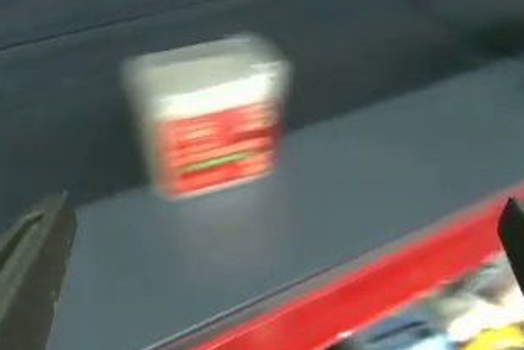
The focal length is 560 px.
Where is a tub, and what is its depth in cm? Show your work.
Pixel: (208, 117)
Edge pixels: (200, 44), (231, 186)
Size in the image = sqrt((231 - 200)^2 + (186 - 44)^2) = 145 px
Actual size ≈ 10.0 cm
Depth = focal length * actual size / size in the image = 560 * 10.0 / 145 = 38.6 cm
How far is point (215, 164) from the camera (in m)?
0.39
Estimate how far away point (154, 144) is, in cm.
37.4
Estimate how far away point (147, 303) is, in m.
0.33
